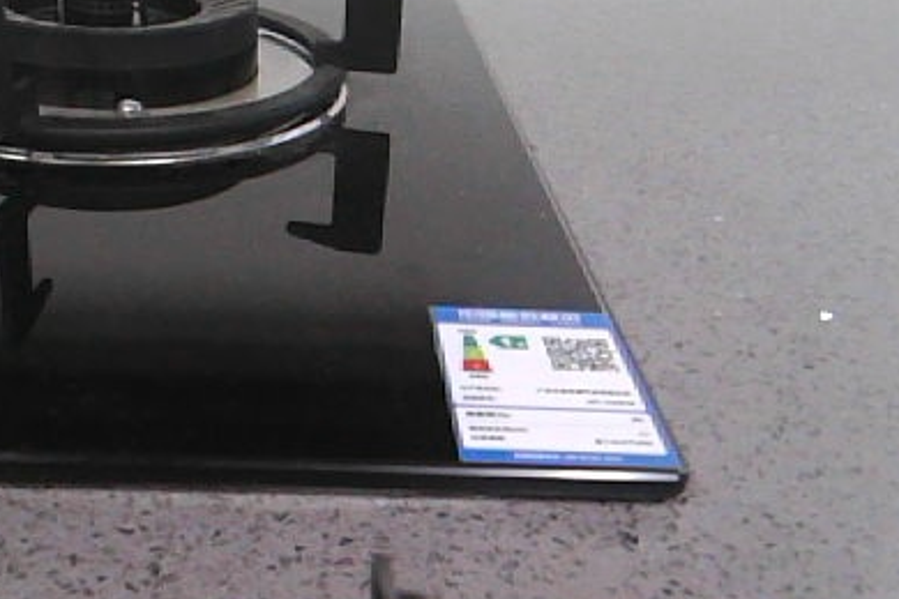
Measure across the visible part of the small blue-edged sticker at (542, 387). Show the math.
Real size ≈ 4.6 cm
Edge pixels: (444, 383), (649, 392)
Size in pixels = sqrt((649 - 444)^2 + (392 - 383)^2) = 205 px
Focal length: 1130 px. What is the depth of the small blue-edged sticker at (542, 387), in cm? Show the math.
Depth = focal length * real size / size in pixels = 1130 * 4.6 / 205 = 25.4 cm
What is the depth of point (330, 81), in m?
0.402
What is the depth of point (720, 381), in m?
0.279
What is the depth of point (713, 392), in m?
0.273
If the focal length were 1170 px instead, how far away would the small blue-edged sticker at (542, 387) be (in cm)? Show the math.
Depth = focal length * real size / size in pixels = 1170 * 4.6 / 205 = 26.3 cm
